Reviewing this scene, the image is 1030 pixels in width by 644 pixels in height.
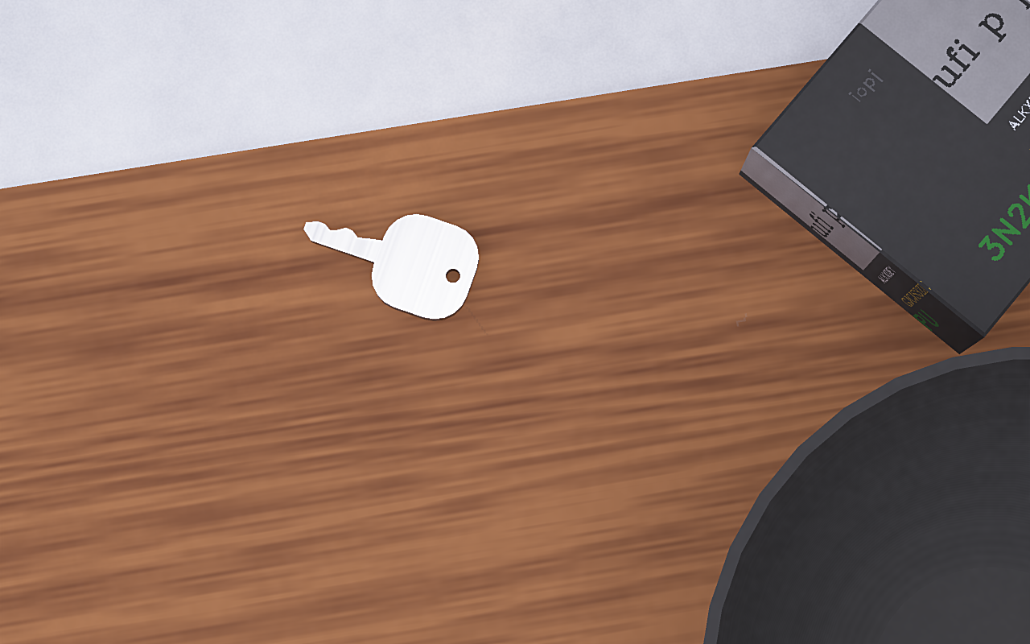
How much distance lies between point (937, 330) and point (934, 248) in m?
0.030

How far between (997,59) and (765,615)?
6.17 inches

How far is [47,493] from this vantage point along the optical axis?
51.4 centimetres

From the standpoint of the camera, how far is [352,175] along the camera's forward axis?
0.529 m

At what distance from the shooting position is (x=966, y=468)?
19.57 inches

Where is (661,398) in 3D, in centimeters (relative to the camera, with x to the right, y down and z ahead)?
(3.9, 2.1, 51.8)

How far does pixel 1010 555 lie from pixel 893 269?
0.082m

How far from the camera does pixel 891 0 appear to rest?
0.507 m

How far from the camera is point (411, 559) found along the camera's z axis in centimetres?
51.1

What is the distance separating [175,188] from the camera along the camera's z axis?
52.8 centimetres

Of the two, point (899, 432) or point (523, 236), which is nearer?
point (899, 432)

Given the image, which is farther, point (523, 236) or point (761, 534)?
point (523, 236)

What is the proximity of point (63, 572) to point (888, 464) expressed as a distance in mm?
217

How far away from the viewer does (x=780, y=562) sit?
18.94 inches

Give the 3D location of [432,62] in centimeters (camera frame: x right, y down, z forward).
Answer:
(-2.3, -7.2, 53.6)

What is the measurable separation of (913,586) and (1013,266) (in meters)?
0.087

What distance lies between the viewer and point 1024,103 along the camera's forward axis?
502mm

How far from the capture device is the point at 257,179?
52.9cm

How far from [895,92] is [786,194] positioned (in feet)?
0.126

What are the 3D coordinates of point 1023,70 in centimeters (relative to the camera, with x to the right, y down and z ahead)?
(13.3, -6.6, 50.4)
